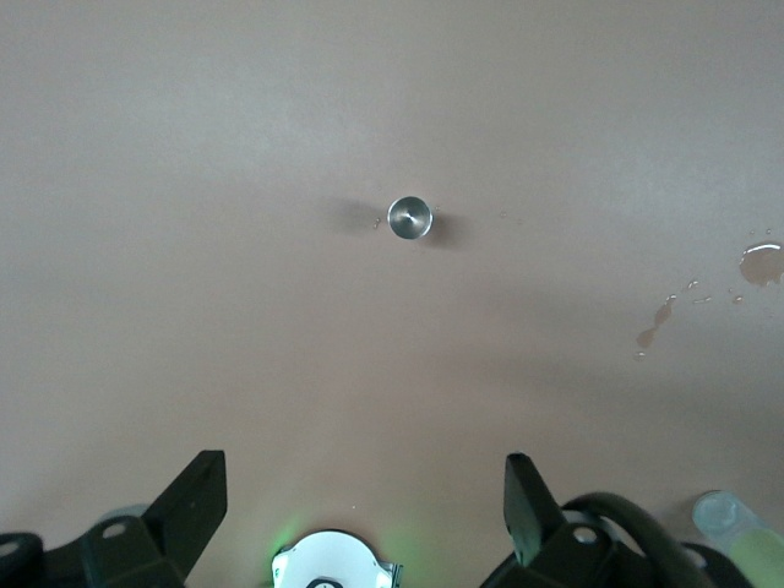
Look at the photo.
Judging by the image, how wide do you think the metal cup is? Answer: approx. 4.8 cm
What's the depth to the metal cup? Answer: approx. 53.1 cm
